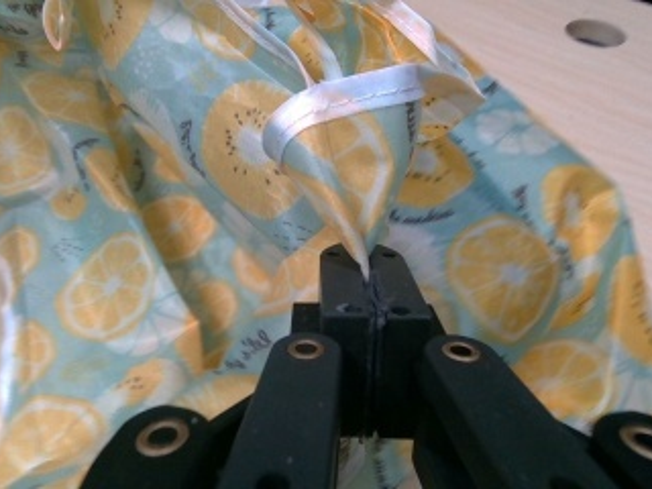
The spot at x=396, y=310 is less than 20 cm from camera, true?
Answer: yes
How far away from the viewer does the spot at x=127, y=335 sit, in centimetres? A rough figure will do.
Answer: 18 cm
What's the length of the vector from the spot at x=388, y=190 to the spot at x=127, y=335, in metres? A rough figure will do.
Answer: 0.14 m
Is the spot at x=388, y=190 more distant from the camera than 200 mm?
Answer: no
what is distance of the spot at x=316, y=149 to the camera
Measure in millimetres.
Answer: 91 mm
